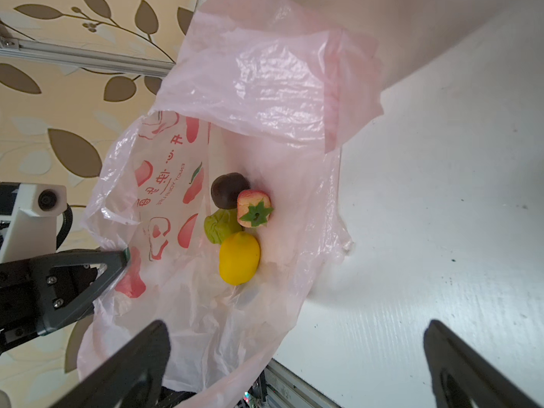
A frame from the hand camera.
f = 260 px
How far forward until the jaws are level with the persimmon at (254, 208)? 239mm
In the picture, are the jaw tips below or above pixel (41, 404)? above
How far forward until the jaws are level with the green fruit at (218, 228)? 306mm
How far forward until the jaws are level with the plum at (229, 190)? 300mm
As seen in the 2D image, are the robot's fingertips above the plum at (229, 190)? nope
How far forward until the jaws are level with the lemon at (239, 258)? 245mm
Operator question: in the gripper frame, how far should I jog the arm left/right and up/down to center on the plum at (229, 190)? left: 103mm; down: 98mm
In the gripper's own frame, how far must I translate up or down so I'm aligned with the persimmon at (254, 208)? down: 93mm
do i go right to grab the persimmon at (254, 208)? nope
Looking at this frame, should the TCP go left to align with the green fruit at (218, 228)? yep
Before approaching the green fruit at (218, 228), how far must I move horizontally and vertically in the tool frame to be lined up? left: 132mm; down: 171mm
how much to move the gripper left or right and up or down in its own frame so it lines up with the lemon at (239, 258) left: 85mm; down: 179mm
